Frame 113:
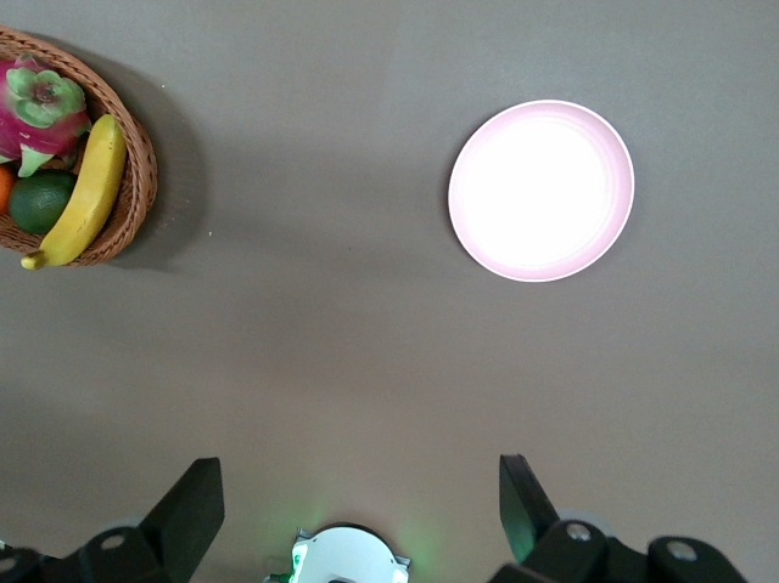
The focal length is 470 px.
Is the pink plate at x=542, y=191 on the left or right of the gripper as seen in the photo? right
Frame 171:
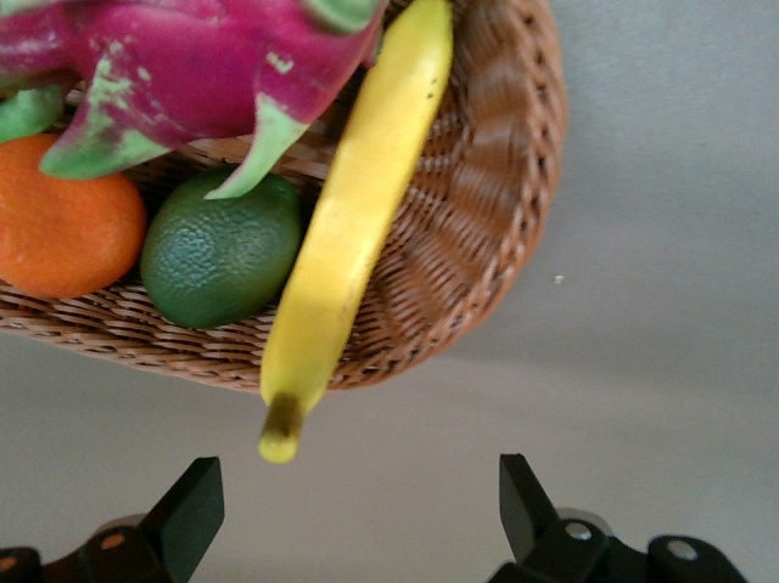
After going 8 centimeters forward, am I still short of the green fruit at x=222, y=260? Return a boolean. false
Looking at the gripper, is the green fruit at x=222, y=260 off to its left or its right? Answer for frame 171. left
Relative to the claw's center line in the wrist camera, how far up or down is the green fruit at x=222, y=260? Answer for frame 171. up 6.9 centimeters
